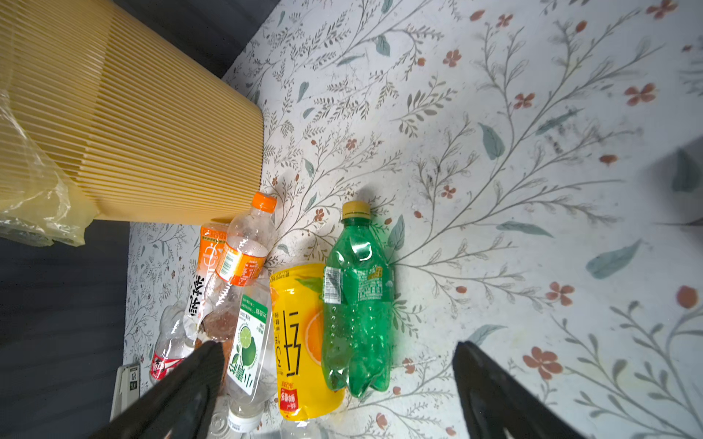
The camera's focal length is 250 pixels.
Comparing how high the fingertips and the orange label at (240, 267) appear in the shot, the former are lower.
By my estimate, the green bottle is 22.6cm from the camera.
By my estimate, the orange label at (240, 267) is 31.5cm from the camera.
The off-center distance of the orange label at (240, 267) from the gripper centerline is 12.3cm to the left.
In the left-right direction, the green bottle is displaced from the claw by 2.1cm to the right.
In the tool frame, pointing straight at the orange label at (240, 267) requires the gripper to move down.
